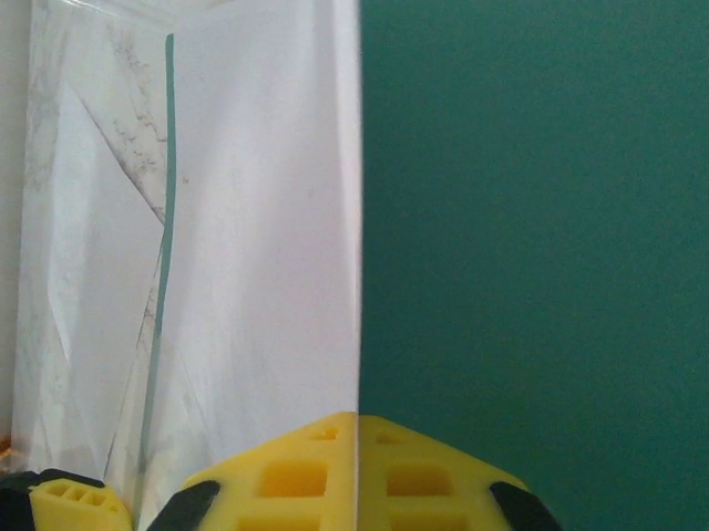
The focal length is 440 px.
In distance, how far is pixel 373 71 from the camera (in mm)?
123

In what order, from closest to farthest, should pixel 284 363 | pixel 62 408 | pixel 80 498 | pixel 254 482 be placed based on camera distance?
pixel 254 482, pixel 284 363, pixel 80 498, pixel 62 408

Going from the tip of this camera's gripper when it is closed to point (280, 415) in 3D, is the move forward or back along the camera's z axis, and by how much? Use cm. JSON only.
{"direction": "forward", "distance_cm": 6.1}

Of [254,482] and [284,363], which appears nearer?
[254,482]

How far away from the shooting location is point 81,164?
360 mm

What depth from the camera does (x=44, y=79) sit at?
1.584 feet

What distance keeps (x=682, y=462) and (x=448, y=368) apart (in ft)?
0.15

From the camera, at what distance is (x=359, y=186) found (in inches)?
4.98

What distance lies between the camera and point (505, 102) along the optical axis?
0.311ft

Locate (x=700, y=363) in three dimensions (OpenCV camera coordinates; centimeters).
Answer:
(5.6, 1.5, 7.0)

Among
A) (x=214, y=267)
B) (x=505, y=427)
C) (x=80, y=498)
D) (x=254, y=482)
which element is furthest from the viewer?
(x=80, y=498)

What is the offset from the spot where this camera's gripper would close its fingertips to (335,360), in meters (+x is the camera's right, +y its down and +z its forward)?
(-0.006, -0.008, 0.039)

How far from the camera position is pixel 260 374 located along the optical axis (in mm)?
164

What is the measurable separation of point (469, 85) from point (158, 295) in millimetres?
197

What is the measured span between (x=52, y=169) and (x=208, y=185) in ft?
1.17

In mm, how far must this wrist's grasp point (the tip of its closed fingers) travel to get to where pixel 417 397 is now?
23

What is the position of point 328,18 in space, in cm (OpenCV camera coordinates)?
(-0.8, -8.0, 13.9)

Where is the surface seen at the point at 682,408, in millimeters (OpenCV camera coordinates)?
(55, 23, 72)

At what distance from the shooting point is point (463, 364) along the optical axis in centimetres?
10.0

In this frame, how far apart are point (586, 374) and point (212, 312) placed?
0.15 meters

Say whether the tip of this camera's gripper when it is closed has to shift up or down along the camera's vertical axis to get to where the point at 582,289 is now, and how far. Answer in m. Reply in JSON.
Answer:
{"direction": "up", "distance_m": 0.032}

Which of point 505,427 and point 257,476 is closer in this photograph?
point 257,476

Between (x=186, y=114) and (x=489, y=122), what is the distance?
16.8 centimetres

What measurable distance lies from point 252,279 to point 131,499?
19.5 centimetres

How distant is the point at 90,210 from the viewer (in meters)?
0.34

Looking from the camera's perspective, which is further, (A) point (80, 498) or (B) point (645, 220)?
(A) point (80, 498)

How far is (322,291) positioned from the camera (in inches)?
5.40
